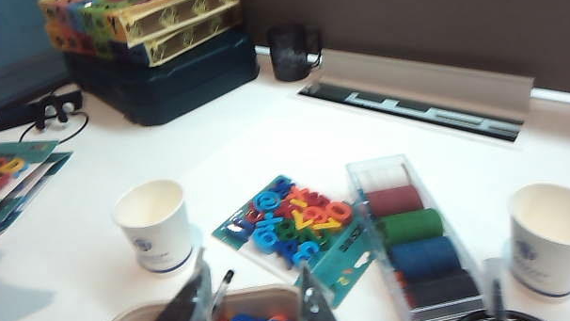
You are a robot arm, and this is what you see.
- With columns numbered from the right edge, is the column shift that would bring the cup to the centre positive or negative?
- Positive.
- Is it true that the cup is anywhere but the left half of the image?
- Yes.
